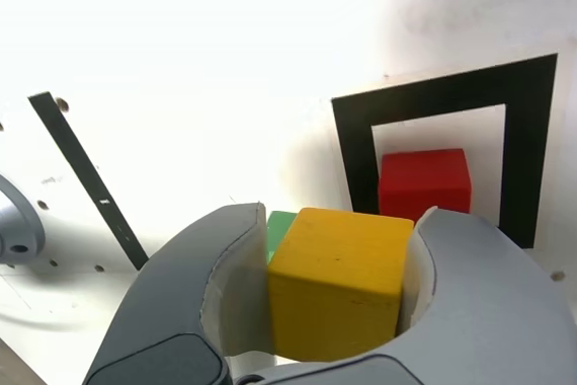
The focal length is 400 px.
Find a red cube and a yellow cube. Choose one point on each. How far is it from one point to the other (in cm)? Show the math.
Red cube: pixel (420, 181), depth: about 18.1 cm
Yellow cube: pixel (316, 326), depth: about 11.3 cm
Difference across the image: about 7.7 cm
Depth difference = 18.1 - 11.3 = 6.8 cm
Total distance = sqrt(difference across the image^2 + depth difference^2) = sqrt(7.7^2 + 6.8^2) = 10.3 cm
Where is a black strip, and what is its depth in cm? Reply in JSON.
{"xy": [44, 105], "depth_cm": 25.3}
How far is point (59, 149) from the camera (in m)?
0.27
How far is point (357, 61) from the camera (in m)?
0.19
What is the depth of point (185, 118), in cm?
23.2
